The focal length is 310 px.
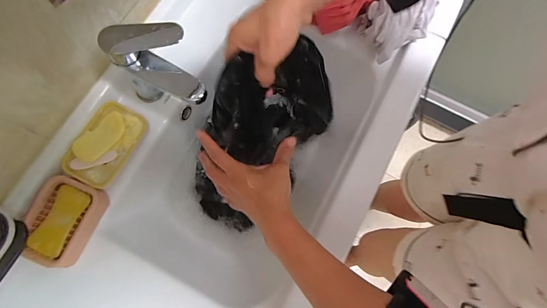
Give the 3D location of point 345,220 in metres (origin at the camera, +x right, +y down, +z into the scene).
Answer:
(0.113, 0.104, 0.478)

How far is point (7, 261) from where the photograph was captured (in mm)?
364

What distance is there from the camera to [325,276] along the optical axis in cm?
31.0

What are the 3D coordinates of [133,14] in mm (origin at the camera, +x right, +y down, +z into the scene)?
(-236, -235, 515)

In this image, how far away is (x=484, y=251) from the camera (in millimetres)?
404

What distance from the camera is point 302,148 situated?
60.4 centimetres

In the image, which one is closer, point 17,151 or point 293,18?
point 293,18

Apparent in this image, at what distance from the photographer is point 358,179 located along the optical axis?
0.503 metres

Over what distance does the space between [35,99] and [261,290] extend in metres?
0.423

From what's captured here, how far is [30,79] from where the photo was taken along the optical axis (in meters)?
0.393

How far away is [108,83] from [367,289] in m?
0.483

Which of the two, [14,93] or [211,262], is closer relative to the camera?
[14,93]

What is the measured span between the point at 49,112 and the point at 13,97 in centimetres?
6.2

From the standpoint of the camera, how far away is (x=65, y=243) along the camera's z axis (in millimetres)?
451

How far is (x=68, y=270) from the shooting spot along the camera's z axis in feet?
1.537

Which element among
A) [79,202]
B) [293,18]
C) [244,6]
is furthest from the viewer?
[244,6]

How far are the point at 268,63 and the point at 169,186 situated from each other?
1.115 ft

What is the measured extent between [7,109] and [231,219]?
0.360 meters

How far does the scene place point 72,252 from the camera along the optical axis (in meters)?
0.453

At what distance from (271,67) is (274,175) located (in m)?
0.134

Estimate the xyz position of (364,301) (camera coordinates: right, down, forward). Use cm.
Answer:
(8.3, 13.6, 28.2)

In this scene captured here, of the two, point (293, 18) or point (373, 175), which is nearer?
point (293, 18)

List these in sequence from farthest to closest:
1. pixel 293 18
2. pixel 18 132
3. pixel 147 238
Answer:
pixel 147 238 → pixel 18 132 → pixel 293 18
